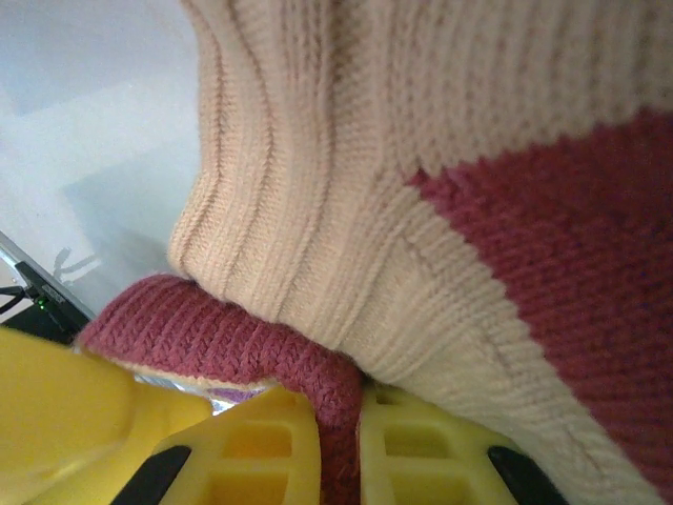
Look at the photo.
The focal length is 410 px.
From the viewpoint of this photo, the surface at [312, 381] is 0.072 meters away.
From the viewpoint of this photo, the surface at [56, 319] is 0.425 meters away.
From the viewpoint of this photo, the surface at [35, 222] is 0.287 meters away.
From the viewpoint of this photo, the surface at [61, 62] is 0.113 meters away.
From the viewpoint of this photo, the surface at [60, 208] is 0.212 meters away.
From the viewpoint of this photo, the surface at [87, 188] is 0.162 meters away.
